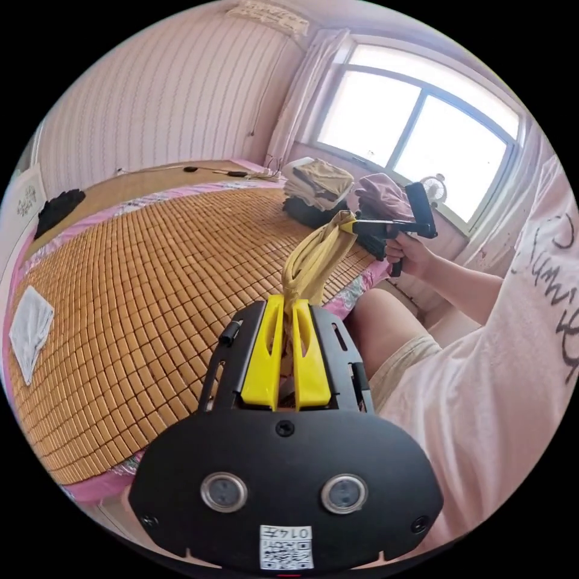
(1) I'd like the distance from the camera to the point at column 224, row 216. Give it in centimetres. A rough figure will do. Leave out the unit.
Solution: 60
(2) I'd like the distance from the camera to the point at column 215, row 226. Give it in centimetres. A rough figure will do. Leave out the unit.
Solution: 54
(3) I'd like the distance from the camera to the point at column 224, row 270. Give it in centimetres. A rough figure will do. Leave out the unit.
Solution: 42
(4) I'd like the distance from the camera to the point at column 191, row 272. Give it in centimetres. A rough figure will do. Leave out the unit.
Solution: 38
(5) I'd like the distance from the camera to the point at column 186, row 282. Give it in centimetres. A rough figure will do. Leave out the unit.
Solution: 36
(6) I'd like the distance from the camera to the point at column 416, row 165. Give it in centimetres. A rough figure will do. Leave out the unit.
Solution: 108
